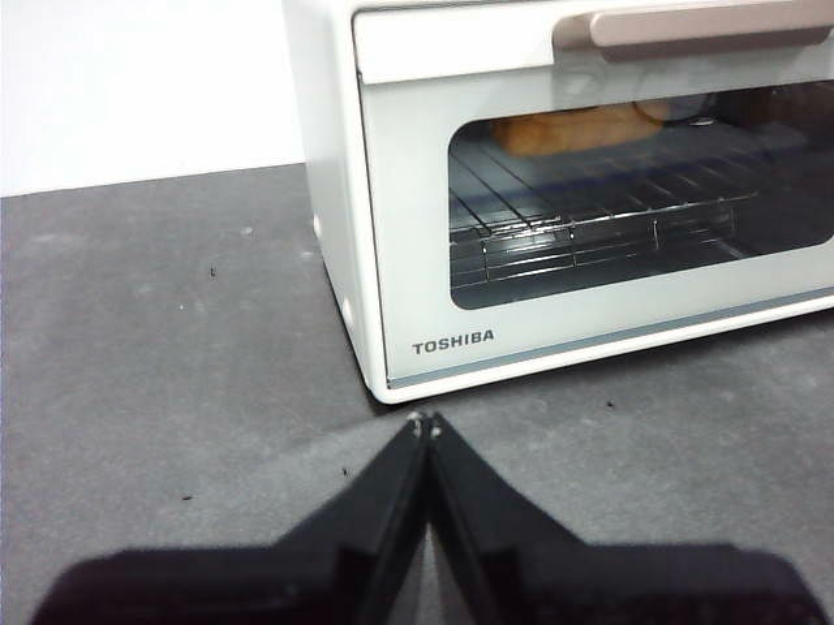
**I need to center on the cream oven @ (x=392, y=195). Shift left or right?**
left

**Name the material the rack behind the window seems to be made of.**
Metal wire

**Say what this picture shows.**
A white Toshiba toaster oven with an orange-brown item inside stands on a dark grey surface, with a dark gripper in the foreground.

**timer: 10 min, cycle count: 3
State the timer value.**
The timer is set to 10 minutes.

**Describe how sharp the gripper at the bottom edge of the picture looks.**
Blurry and out of focus

